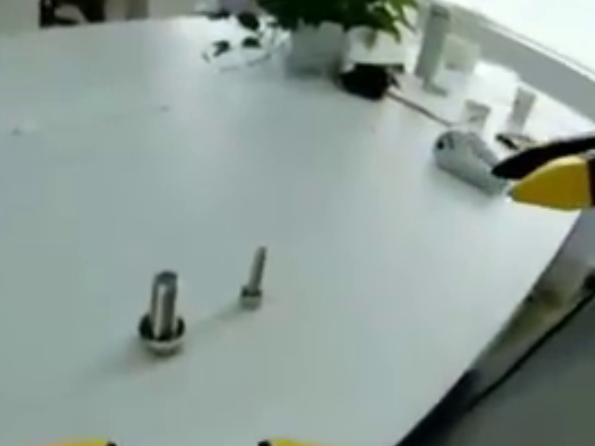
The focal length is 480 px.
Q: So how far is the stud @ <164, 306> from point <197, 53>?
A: 32.9 inches
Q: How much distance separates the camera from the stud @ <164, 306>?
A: 12.8 inches
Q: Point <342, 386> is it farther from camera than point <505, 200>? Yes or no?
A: no
